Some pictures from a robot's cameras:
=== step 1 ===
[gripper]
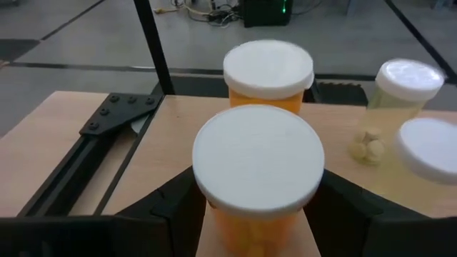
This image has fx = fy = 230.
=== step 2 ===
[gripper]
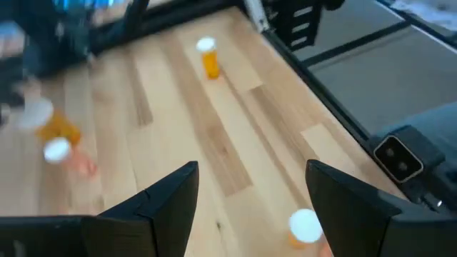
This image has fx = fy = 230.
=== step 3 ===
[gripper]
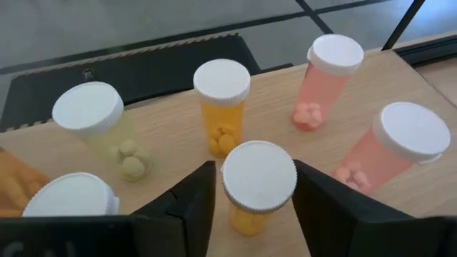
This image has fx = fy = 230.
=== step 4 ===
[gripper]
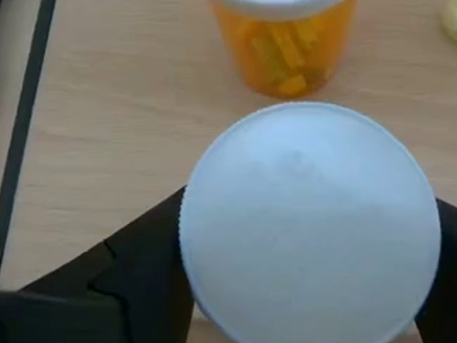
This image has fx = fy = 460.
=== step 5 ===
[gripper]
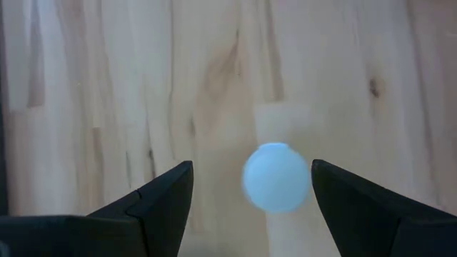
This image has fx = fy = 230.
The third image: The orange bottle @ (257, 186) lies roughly 3.1 centimeters from the fingertips.
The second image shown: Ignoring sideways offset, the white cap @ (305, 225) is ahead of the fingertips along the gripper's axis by 5.6 centimeters.
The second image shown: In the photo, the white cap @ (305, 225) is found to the right of the gripper.
